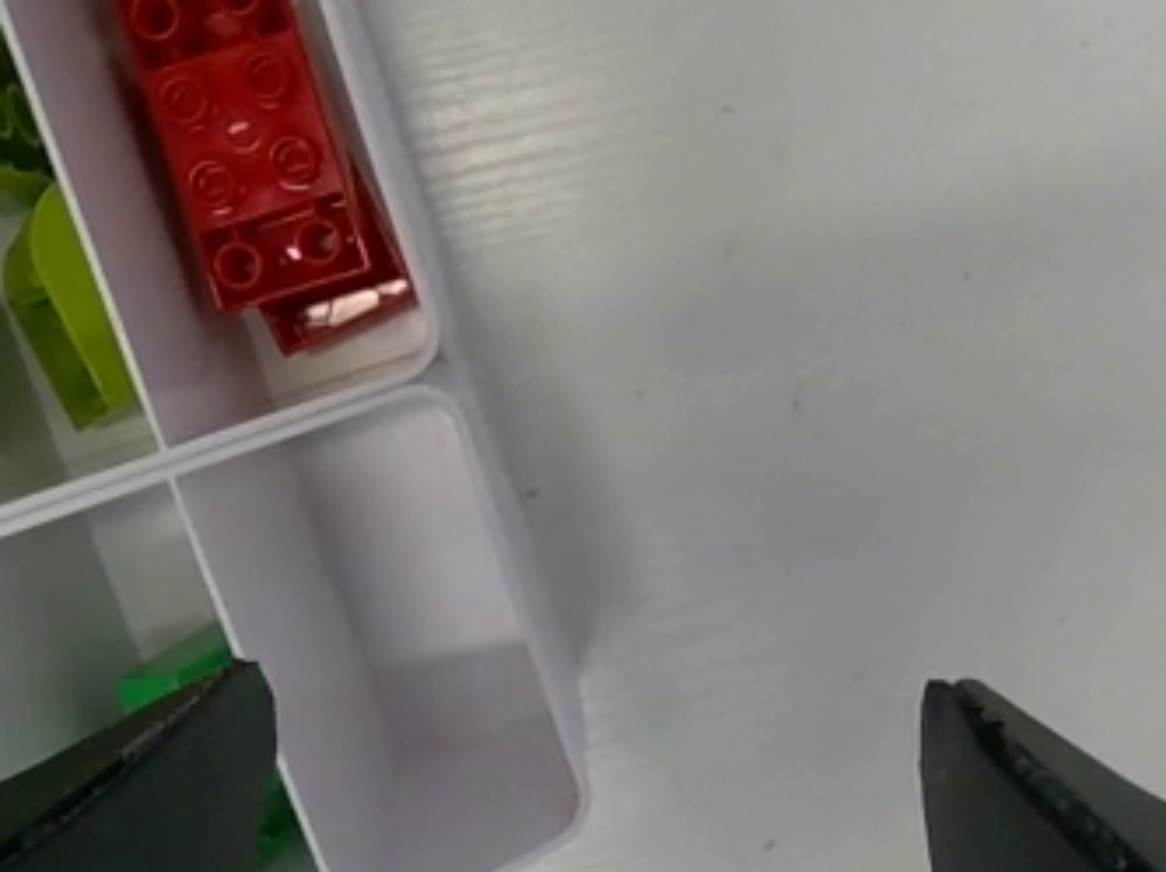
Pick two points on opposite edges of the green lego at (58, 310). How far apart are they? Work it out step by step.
Physical span ≈ 4.5 cm
Endpoints: (24, 224), (104, 422)
Span in the image = √((104 - 24)² + (422 - 224)²) = 214 px
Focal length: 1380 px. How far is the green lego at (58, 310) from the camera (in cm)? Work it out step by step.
Distance from the camera = focal length × physical span / span in the image = 1380 × 4.5 / 214 = 29.0 cm
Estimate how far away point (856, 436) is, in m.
0.33
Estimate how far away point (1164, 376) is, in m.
0.33
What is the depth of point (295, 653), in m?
0.27
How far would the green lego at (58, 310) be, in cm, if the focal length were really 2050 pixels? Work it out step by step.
Distance from the camera = focal length × physical span / span in the image = 2050 × 4.5 / 214 = 43.1 cm
